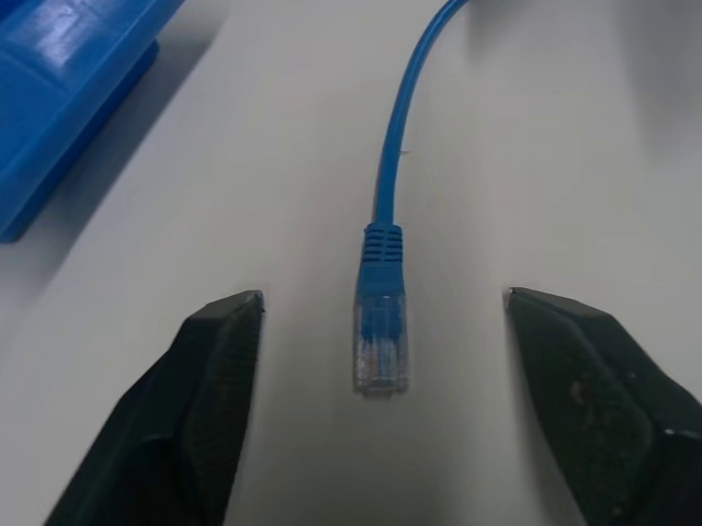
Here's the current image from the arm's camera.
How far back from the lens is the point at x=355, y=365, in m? 0.094 meters.
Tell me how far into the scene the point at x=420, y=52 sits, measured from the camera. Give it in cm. 14.9 centimeters.
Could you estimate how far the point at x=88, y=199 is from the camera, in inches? 5.2 inches.
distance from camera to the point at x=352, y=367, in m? 0.096 meters.
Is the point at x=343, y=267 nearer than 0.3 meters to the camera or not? Yep.
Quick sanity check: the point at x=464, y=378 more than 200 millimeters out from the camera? Nope.
